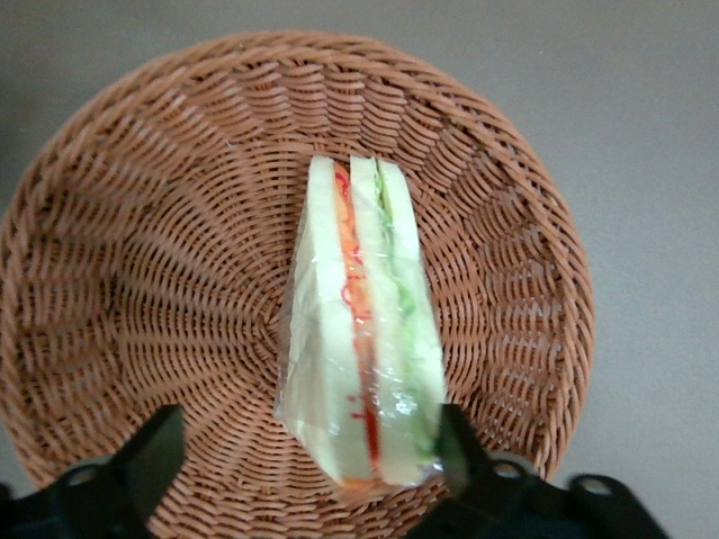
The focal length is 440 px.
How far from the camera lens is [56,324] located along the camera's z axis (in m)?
0.22

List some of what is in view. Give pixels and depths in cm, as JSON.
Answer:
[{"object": "basket", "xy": [135, 280], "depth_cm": 24.5}, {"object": "sandwich", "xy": [362, 338], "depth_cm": 15.2}]

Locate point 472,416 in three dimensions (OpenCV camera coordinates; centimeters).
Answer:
(6.7, 8.8, 25.7)

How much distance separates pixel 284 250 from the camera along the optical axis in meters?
0.24

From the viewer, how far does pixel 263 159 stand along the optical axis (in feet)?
0.78

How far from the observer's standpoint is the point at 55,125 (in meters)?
0.25

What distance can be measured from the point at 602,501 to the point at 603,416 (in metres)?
0.21

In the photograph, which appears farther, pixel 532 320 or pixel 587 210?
pixel 587 210

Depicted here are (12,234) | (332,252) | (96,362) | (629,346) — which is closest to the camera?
(332,252)

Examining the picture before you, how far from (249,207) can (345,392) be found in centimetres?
13.4

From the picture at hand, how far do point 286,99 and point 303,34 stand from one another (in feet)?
0.11

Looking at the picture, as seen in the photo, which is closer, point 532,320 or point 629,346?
point 532,320

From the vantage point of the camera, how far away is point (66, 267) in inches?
8.71

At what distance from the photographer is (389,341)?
0.502 ft

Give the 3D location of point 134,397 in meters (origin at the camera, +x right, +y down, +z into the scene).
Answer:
(-0.132, 0.075, 0.255)

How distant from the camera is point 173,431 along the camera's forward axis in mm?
142

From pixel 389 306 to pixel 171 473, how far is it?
92 mm

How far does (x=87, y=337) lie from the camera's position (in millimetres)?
238
